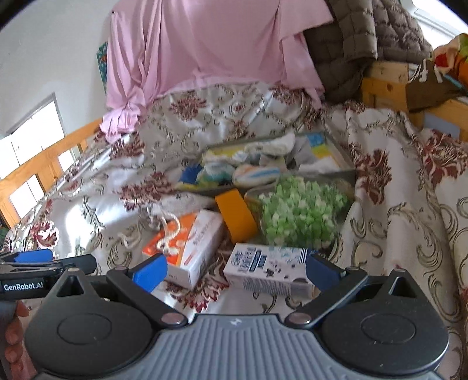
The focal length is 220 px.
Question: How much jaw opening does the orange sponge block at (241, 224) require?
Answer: In reality, the orange sponge block at (241, 224) is 4.0 cm wide.

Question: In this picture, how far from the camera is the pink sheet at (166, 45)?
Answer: The pink sheet at (166, 45) lies at roughly 88.5 cm from the camera.

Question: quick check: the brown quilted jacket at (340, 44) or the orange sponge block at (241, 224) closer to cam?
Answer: Comparing how far the brown quilted jacket at (340, 44) and the orange sponge block at (241, 224) are from the camera, the nearer is the orange sponge block.

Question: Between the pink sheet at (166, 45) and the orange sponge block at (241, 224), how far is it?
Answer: The actual distance between the orange sponge block at (241, 224) and the pink sheet at (166, 45) is close to 111.0 cm.

